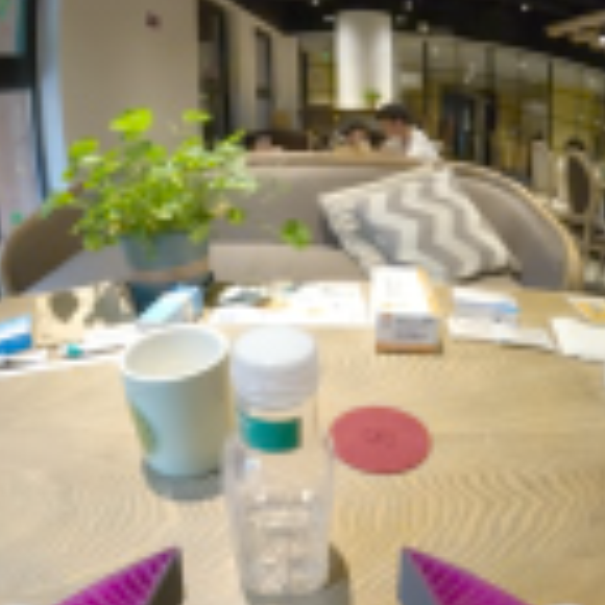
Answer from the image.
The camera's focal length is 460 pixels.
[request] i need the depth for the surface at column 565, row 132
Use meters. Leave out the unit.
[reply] 5.37
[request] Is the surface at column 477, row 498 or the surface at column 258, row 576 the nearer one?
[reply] surface at column 258, row 576
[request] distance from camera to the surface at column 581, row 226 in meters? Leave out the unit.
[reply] 2.72
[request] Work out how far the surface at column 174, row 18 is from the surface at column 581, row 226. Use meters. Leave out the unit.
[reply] 3.22
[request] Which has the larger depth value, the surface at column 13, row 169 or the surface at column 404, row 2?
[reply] surface at column 404, row 2
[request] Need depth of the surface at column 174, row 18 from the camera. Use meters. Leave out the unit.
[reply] 2.78
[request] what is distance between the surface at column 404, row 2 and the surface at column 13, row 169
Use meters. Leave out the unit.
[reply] 4.75
